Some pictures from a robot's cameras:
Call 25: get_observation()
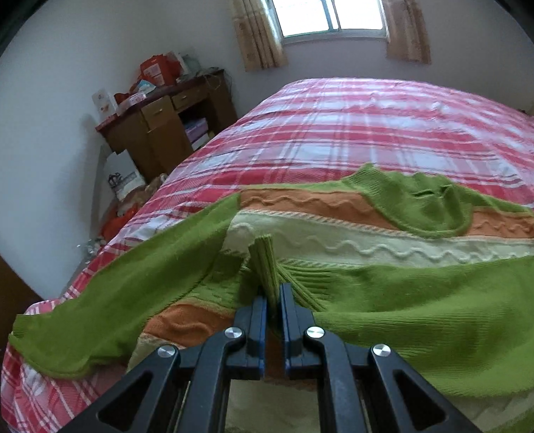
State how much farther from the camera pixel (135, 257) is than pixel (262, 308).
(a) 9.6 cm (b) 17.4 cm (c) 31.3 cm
a
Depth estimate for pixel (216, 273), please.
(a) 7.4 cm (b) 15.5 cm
b
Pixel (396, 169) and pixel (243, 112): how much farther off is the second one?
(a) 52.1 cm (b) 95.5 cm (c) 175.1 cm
c
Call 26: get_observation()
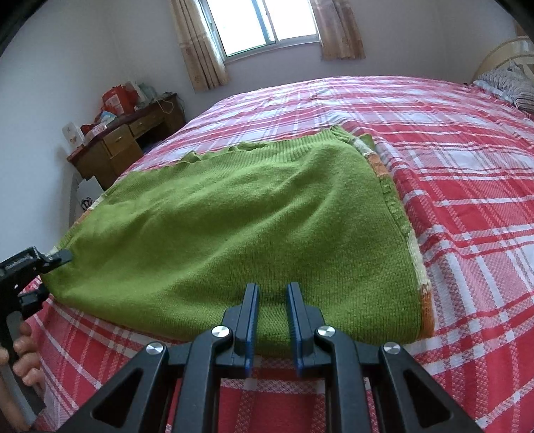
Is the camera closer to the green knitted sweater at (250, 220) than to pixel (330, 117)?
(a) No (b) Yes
b
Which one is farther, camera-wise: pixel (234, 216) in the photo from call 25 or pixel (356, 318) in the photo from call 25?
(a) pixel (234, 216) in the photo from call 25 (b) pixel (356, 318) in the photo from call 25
a
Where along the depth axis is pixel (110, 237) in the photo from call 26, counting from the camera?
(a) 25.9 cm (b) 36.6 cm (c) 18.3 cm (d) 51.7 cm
c
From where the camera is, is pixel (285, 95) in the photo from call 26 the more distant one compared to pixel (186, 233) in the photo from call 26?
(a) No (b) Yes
b
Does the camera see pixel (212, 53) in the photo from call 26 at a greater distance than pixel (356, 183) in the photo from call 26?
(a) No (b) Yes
b
